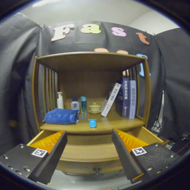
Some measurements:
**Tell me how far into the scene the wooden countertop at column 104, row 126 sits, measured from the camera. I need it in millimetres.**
398 mm, roughly.

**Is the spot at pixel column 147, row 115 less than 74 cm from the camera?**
Yes

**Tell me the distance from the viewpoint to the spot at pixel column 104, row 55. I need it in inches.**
Approximately 14.2 in.

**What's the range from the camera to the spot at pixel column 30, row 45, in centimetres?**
Roughly 55.6 cm from the viewpoint.

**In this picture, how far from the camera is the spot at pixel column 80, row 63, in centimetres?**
About 46.8 cm from the camera.

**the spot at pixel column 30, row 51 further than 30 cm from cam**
Yes

